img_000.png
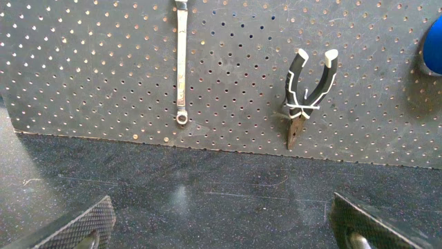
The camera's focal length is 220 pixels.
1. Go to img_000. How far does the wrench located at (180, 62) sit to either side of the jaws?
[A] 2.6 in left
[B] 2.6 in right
[A] 2.6 in left
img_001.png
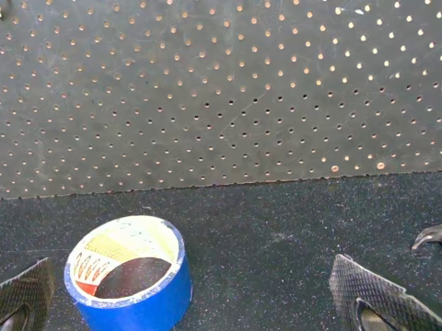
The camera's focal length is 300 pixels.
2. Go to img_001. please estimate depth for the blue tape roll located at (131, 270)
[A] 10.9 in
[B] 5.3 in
[A] 10.9 in
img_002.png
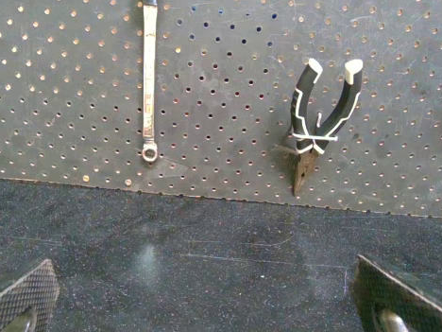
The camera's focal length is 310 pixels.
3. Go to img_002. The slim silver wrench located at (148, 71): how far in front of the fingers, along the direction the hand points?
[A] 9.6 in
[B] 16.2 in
[A] 9.6 in
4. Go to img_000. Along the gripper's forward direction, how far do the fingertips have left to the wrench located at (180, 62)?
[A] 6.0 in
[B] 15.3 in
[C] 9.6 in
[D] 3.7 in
[C] 9.6 in
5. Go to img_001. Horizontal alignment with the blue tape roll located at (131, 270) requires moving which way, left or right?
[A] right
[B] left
[B] left
